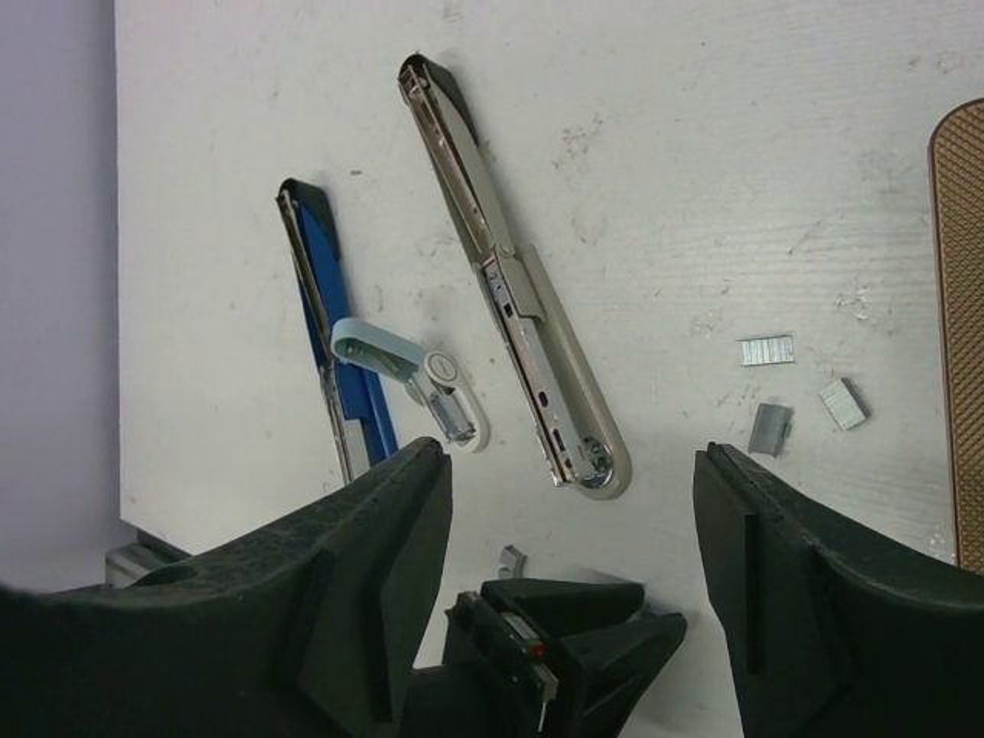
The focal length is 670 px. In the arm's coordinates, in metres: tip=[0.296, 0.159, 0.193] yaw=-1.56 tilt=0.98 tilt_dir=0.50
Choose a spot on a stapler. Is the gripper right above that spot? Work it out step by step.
Stapler: at (521, 308)
Where the gripper would land: (812, 390)
Error right in the image: about -0.150 m
Error up in the image: about 0.040 m
Image right, in the arm's axes = (cos(yaw), sin(yaw)) = (cos(-1.56), sin(-1.56)) = (0.011, -1.000)
Image up, in the arm's axes = (-sin(yaw), cos(yaw)) = (1.000, 0.011)
Move = error right * image right + error up * image up = -0.150 * (0.011, -1.000) + 0.040 * (1.000, 0.011) = (0.038, 0.150) m
Target = tip + move = (0.296, 0.159) + (0.038, 0.150) = (0.334, 0.309) m
Distance to move = sqrt(0.038^2 + 0.150^2) = 0.155 m
Lined up (within 0.02 m)? 0.155 >= 0.02, so no
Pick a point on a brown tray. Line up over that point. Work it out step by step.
Brown tray: at (964, 308)
Where the gripper would land: (812, 390)
Error right in the image: about 0.064 m
Error up in the image: about 0.035 m
Image right, in the arm's axes = (cos(yaw), sin(yaw)) = (cos(-1.56), sin(-1.56)) = (0.011, -1.000)
Image up, in the arm's axes = (-sin(yaw), cos(yaw)) = (1.000, 0.011)
Move = error right * image right + error up * image up = 0.064 * (0.011, -1.000) + 0.035 * (1.000, 0.011) = (0.036, -0.064) m
Target = tip + move = (0.296, 0.159) + (0.036, -0.064) = (0.332, 0.095) m
Distance to move = sqrt(0.036^2 + (-0.064)^2) = 0.073 m
Already lined up (within 0.02 m)? 0.073 >= 0.02, so no
